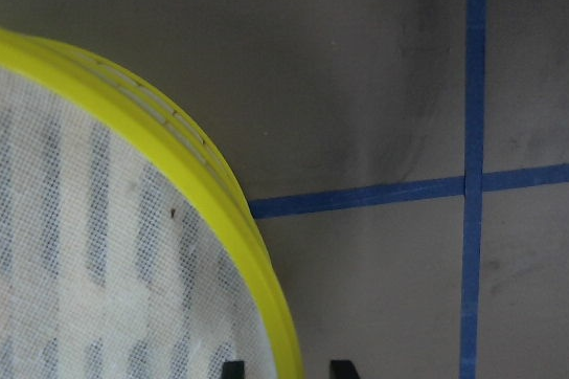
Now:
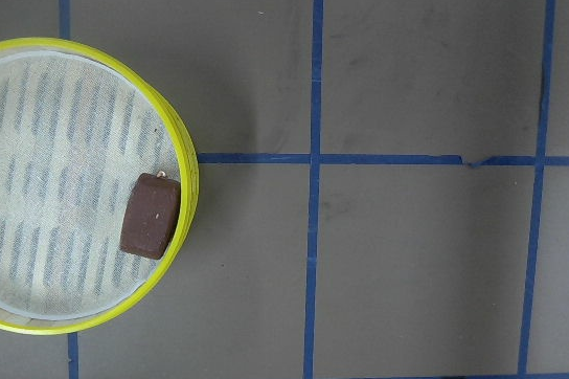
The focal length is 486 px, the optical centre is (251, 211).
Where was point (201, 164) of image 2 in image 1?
[260, 225]
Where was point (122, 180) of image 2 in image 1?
[113, 347]
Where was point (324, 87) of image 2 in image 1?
[491, 40]
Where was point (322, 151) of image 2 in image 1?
[487, 168]
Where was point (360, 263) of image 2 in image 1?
[549, 353]
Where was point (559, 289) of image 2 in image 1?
out of view
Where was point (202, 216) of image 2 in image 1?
hidden
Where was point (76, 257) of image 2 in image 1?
out of view
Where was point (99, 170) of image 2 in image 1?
[49, 328]
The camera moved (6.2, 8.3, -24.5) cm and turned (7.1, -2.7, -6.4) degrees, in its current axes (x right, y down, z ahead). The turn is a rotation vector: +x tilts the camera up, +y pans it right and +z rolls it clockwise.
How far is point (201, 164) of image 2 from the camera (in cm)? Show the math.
Match in image 1: (260, 225)
Lens distortion: small
With the camera's turn undone = (260, 225) rotated by (-7.1, 2.7, 6.4) degrees = (278, 288)
Parallax in y = 288 − 164 = 124 px
Pixels from centre = 288 − 211 = 77 px
Depth = (focal length × move down − pixels from centre × move ahead) ÷ parallax = (486 × 8.3 − 77 × (-24.5)) ÷ 124 = (4033.8 − (-1886.5)) ÷ 124 = 5920.3 ÷ 124 = 47.7 cm
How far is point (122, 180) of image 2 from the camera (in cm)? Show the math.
Match in image 1: (113, 347)
Lens distortion: small
With the camera's turn undone = (113, 347) rotated by (-7.1, 2.7, 6.4) degrees = (114, 396)
Parallax in y = 396 − 180 = 216 px
Pixels from centre = 396 − 211 = 185 px
Depth = (focal length × move down − pixels from centre × move ahead) ÷ parallax = (486 × 8.3 − 185 × (-24.5)) ÷ 216 = (4033.8 − (-4532.5)) ÷ 216 = 8566.3 ÷ 216 = 39.7 cm
